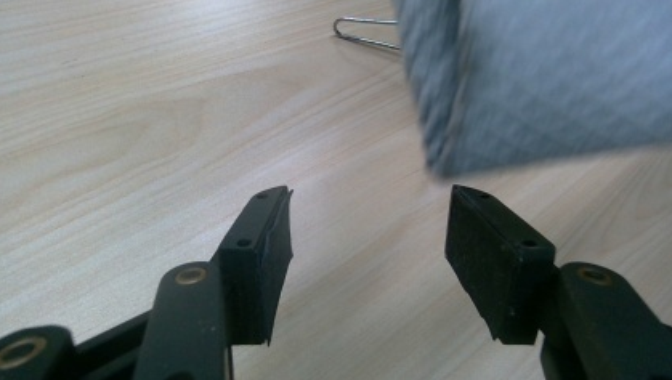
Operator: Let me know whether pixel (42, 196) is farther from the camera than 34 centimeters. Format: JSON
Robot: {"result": false}
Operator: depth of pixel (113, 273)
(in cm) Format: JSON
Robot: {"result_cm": 13.8}
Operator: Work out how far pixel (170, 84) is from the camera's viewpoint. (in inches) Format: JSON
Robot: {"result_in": 7.0}
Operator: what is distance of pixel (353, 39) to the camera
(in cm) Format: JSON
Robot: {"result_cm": 21.6}
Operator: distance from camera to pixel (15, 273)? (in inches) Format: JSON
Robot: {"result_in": 5.1}
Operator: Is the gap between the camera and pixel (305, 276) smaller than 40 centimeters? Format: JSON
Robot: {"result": true}
